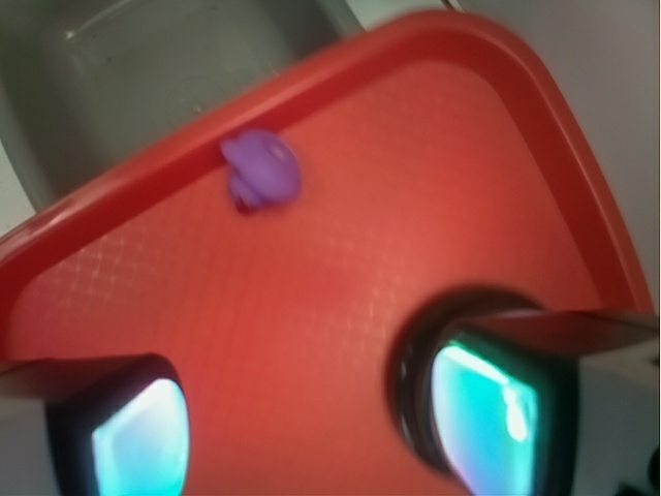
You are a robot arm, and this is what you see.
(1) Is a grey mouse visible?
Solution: No
(2) Camera-to-point at <418, 230> range?
Solution: 16 cm
(3) At what distance from the camera does the point at <186, 274> appear?
Solution: 15 cm
(4) Does this frame include the toy?
Solution: Yes
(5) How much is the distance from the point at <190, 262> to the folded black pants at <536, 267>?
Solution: I don't see the folded black pants anywhere in the frame.
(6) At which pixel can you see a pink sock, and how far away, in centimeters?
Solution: This image doesn't seem to have a pink sock in it.
